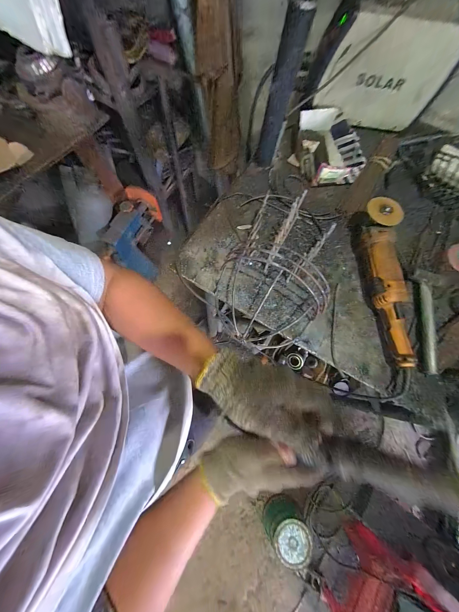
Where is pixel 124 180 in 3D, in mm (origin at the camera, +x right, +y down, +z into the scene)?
(-649, -774, 1293)

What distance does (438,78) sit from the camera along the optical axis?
1.788 feet

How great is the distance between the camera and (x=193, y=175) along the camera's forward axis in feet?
4.29

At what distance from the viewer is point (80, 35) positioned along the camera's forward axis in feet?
2.48

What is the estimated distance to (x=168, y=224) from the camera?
1.46 metres

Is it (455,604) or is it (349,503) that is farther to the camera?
(349,503)

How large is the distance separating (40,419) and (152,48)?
129.4cm

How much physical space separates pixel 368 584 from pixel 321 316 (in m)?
1.23

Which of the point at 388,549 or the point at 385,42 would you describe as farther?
the point at 388,549

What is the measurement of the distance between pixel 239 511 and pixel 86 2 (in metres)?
2.09

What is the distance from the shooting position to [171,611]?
0.91 metres

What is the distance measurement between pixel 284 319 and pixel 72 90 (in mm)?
1041

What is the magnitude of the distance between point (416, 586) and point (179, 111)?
86.95 inches

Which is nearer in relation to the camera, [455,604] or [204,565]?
[455,604]

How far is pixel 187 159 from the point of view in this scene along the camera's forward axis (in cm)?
122.7

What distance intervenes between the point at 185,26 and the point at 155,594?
4.527ft

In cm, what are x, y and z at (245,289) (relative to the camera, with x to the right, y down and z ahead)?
(3.8, -3.8, 49.5)

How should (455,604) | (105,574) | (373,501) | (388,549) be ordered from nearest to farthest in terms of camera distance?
1. (105,574)
2. (455,604)
3. (388,549)
4. (373,501)

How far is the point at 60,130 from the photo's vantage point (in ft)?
2.66

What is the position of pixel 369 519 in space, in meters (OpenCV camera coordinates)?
(0.681, 1.035, 1.018)

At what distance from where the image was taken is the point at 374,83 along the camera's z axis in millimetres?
577

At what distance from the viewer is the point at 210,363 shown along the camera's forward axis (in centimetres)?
23.8

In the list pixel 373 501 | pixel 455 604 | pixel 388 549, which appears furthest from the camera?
pixel 373 501
